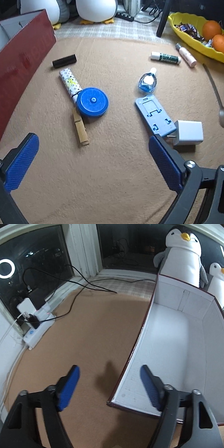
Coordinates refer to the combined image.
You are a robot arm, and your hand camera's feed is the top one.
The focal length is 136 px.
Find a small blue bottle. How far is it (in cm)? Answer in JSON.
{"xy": [148, 81], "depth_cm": 22.1}
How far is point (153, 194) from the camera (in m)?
0.139
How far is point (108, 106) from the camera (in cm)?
22.3
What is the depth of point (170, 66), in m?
0.258
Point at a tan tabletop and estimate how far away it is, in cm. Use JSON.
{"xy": [114, 174], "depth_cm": 16.5}
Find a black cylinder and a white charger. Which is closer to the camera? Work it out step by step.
Black cylinder: pixel (64, 61), depth ≈ 27.9 cm
White charger: pixel (188, 133), depth ≈ 15.7 cm
Compare the depths: 15.7 < 27.9
Closer: white charger
